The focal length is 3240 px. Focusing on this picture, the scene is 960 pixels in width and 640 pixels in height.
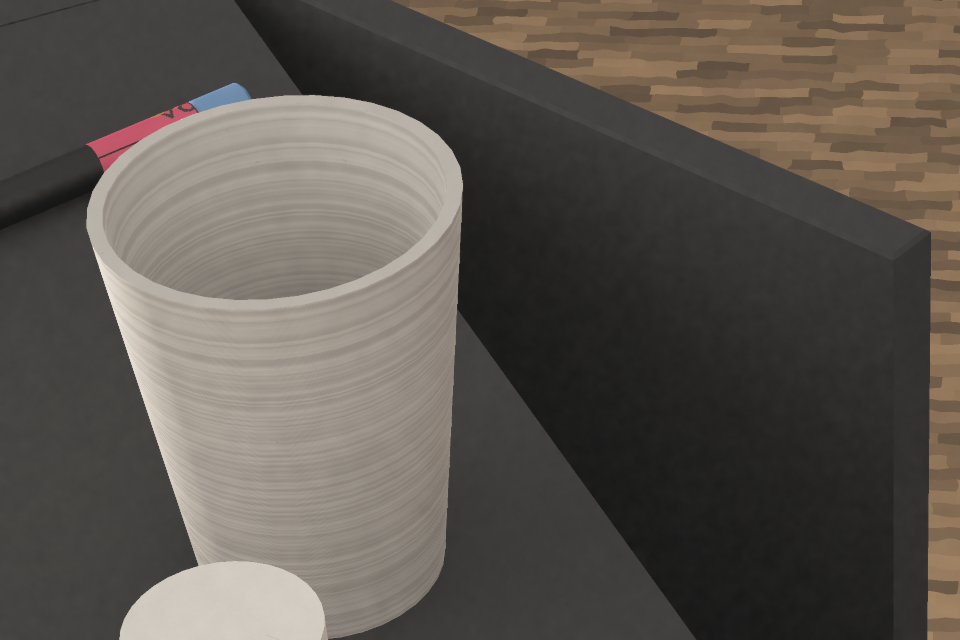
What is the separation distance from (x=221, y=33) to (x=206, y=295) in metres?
0.20

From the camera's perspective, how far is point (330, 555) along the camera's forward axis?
62.4 cm

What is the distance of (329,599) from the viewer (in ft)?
2.08

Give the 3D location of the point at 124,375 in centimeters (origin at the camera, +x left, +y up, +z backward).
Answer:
(7.9, -1.2, -71.6)

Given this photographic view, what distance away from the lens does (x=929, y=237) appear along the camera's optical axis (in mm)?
738

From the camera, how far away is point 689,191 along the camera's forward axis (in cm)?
76.9

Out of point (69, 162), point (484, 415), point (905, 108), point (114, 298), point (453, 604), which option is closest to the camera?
point (114, 298)

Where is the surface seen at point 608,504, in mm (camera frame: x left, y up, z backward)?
(-34, -49, -856)

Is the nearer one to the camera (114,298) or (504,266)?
(114,298)

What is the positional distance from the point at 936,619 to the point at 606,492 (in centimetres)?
178.2

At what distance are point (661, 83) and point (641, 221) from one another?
2491 millimetres

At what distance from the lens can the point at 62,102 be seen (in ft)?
2.65

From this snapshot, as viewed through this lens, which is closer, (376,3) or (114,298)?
(114,298)

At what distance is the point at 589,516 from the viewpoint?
0.67 metres

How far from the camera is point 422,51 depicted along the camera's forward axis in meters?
0.82

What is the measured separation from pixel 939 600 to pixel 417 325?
206.1 cm

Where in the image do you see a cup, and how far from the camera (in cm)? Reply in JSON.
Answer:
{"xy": [305, 380], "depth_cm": 59.2}

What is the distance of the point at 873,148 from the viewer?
10.308ft
